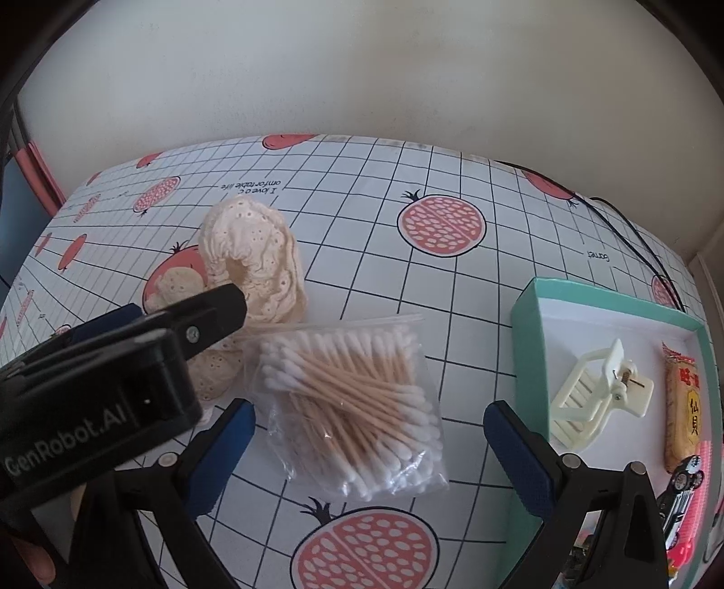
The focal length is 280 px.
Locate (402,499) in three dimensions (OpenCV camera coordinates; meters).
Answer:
(0.016, 0.081, 0.105)

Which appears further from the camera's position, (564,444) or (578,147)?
(578,147)

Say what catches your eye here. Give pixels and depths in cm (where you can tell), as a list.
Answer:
- toy car (683, 485)
- black cable (638, 234)
- lace (254, 267)
- cream hair clip (597, 394): 8.7 cm
- snack packet (681, 408)
- teal box (534, 326): 11.5 cm

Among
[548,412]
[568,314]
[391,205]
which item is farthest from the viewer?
[391,205]

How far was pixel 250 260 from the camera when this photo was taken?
0.414 ft

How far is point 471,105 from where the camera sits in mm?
237

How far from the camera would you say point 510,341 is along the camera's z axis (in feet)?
0.462

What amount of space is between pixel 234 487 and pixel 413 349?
11.1cm

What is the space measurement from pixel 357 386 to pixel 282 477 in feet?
0.198

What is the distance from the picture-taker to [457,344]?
5.56 inches

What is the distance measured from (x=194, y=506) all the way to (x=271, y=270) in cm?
11.1

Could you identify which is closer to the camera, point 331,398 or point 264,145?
point 331,398

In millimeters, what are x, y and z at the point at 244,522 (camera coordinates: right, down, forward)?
(-59, 97, 98)

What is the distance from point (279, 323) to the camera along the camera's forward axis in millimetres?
131

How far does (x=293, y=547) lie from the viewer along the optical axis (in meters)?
0.093

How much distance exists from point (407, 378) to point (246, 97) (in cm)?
43.2

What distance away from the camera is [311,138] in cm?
25.5

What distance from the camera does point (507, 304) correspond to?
15.2cm
